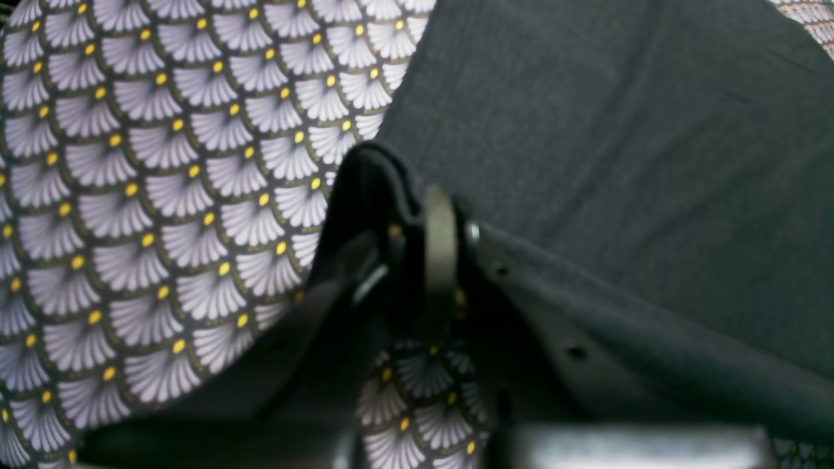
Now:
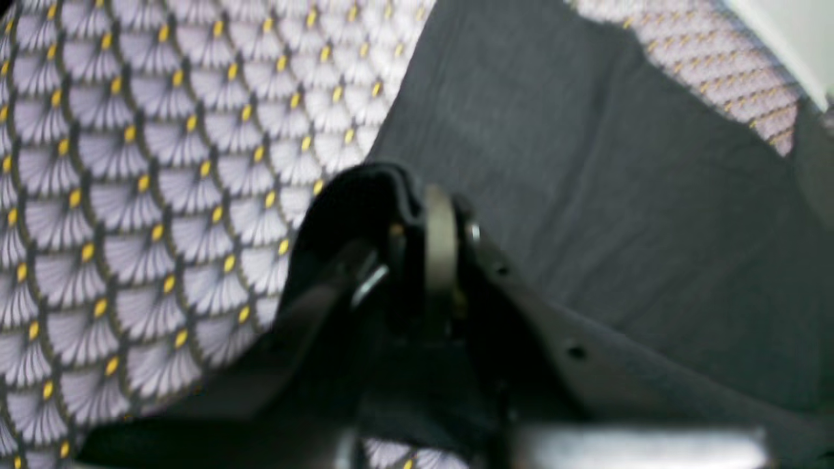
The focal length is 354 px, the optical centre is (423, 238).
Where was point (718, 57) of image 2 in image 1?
out of view
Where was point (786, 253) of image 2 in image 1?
out of view
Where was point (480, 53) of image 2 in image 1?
out of view
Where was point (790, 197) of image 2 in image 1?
out of view
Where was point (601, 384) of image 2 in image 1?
on the gripper
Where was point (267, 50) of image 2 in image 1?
out of view
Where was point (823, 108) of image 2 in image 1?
out of view
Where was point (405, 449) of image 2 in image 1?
hidden
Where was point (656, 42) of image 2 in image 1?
out of view
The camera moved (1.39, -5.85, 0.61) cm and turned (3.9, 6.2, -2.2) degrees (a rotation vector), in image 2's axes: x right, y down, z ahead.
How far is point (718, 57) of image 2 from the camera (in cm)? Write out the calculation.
Same point in image 1: out of view, so can't triangulate
Depth: about 39.0 cm
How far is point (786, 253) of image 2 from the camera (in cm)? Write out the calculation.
Same point in image 1: out of view, so can't triangulate
Depth: about 34.3 cm
